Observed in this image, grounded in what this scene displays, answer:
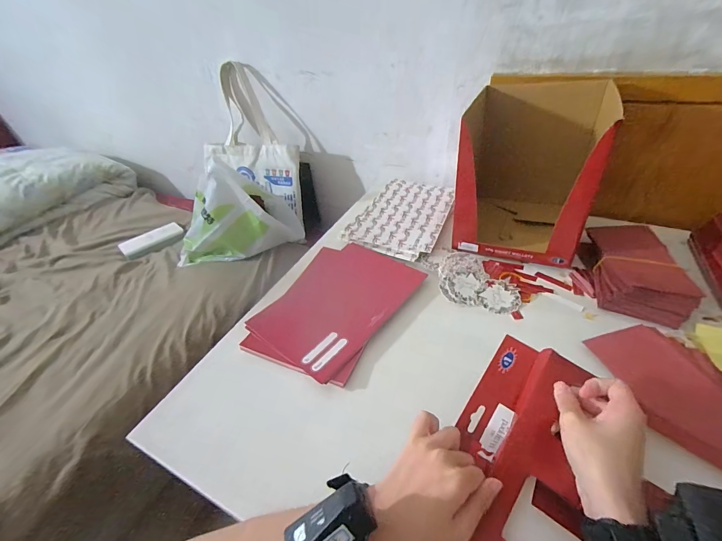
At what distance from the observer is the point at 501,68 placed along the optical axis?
654 mm

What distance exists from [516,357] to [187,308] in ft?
2.22

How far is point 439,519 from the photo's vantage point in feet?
0.87

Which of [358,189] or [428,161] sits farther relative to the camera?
[358,189]

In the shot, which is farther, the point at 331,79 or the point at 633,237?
the point at 331,79

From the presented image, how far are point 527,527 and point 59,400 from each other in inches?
29.07

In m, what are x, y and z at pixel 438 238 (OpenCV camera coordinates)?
(0.154, -0.063, 0.647)

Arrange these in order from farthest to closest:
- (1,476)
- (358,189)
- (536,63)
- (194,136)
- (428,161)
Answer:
(194,136) → (358,189) → (428,161) → (536,63) → (1,476)

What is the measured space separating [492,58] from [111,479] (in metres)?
1.03

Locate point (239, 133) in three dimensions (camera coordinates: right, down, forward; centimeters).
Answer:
(-36.8, -41.6, 99.2)

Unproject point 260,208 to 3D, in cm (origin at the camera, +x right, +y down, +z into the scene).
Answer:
(-24.1, -14.8, 78.0)

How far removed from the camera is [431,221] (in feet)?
2.26

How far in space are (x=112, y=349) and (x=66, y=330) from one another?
0.18m

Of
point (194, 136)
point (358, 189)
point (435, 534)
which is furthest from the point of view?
point (194, 136)

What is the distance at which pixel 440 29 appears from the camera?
2.175 ft

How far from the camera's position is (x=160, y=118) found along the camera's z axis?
1211 mm

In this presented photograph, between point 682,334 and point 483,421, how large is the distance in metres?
0.34

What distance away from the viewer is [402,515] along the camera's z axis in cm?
26.7

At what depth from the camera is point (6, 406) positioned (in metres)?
0.57

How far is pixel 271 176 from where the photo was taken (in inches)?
36.05

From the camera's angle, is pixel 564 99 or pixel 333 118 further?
pixel 333 118

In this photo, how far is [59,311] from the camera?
2.580 feet

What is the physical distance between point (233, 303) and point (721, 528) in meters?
0.77
